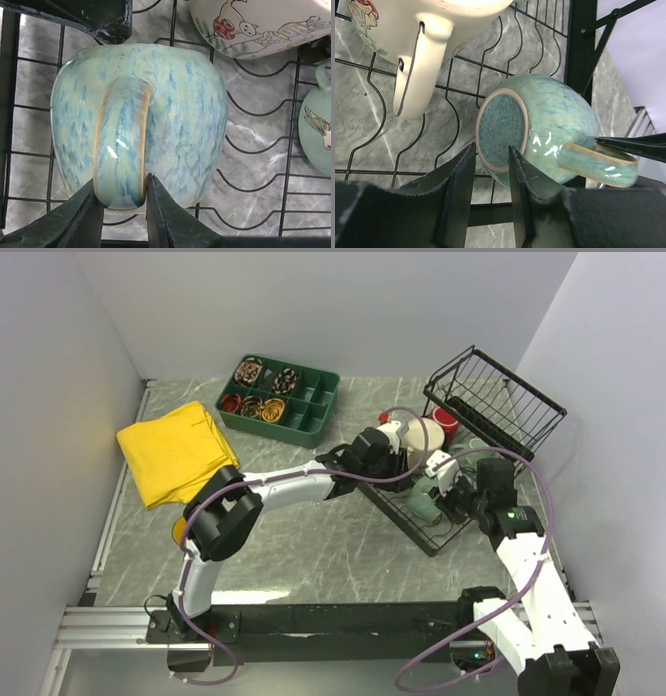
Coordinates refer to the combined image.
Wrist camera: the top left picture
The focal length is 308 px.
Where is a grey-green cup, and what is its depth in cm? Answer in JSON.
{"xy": [176, 109], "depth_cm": 14.4}
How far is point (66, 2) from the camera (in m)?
0.126
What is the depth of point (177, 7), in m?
0.276
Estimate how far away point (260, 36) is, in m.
0.209
